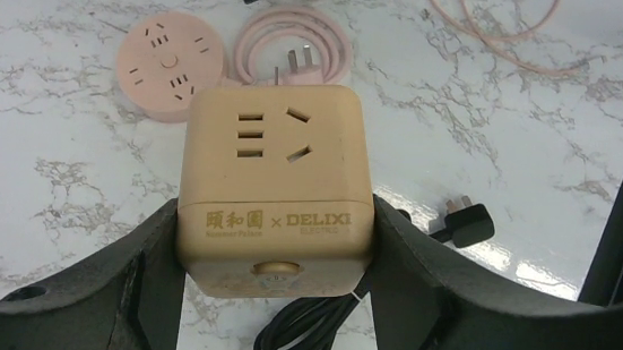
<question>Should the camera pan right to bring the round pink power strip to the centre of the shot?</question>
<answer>no</answer>
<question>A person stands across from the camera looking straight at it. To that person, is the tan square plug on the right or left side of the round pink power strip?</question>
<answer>left</answer>
